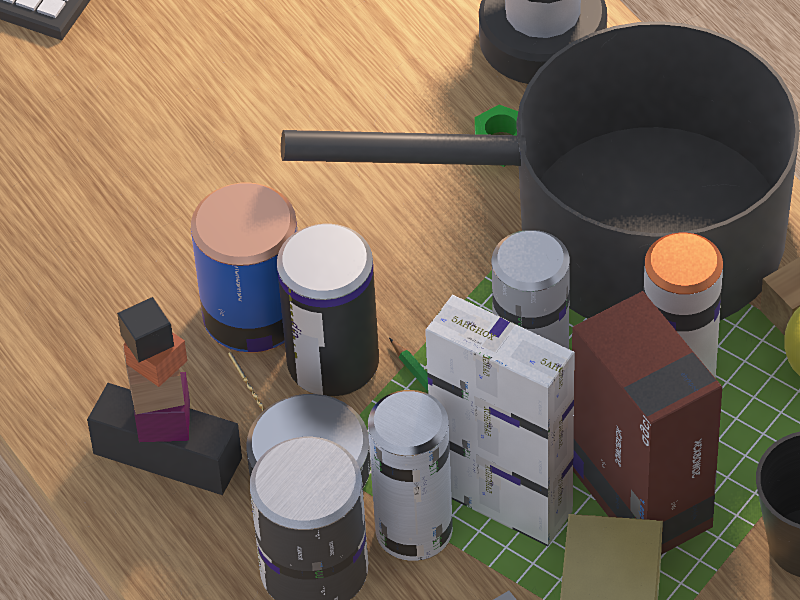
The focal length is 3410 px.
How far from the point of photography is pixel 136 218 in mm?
2526

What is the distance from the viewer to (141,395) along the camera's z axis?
230.5 centimetres

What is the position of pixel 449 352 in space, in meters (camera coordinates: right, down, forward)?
(0.032, 0.034, 2.225)

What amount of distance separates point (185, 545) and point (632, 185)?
44.4 centimetres

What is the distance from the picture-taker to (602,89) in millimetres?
2515

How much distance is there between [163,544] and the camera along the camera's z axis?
2.35 m

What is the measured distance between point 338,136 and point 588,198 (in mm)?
228

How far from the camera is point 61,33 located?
2.63 meters

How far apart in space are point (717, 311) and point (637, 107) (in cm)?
25.3

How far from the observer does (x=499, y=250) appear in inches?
91.53

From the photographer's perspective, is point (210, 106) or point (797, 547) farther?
point (210, 106)

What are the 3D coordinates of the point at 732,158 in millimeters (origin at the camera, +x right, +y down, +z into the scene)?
(247, -105, 2536)

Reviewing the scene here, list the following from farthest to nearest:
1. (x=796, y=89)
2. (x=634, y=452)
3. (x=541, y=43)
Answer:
(x=796, y=89), (x=541, y=43), (x=634, y=452)

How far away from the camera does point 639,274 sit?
2.39 m

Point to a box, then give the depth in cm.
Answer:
(645,420), 220.1 cm

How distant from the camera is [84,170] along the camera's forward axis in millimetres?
2556

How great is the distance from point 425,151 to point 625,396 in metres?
0.28

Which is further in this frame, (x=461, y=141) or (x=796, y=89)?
(x=796, y=89)
